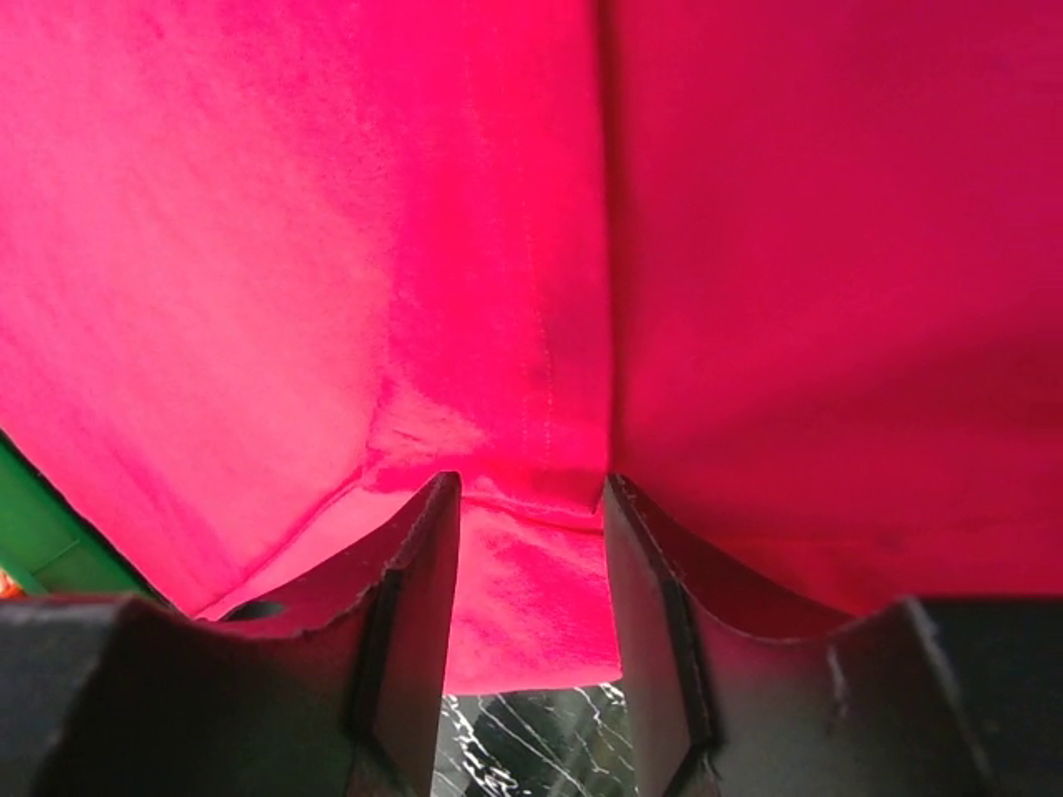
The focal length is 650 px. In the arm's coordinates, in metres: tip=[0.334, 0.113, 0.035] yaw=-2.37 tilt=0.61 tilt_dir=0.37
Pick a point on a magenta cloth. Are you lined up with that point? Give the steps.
Magenta cloth: pixel (724, 253)
Going straight down, the gripper lands at: (565, 452)
Error right in the image ≈ 0.028 m
Error up in the image ≈ 0.056 m
Image right, in the arm's axes = (cos(yaw), sin(yaw)) = (cos(-2.37), sin(-2.37)) = (-0.717, -0.697)
Image up, in the arm's axes = (-sin(yaw), cos(yaw)) = (0.697, -0.717)
Move = error right × image right + error up × image up = 0.028 × (-0.717, -0.697) + 0.056 × (0.697, -0.717) = (0.019, -0.060) m
New position = tip + move = (0.334, 0.113) + (0.019, -0.060) = (0.353, 0.053) m
Distance to move = √(0.019² + (-0.060)²) = 0.063 m
Lined up (within 0.02 m)? 0.063 ≥ 0.02, so no
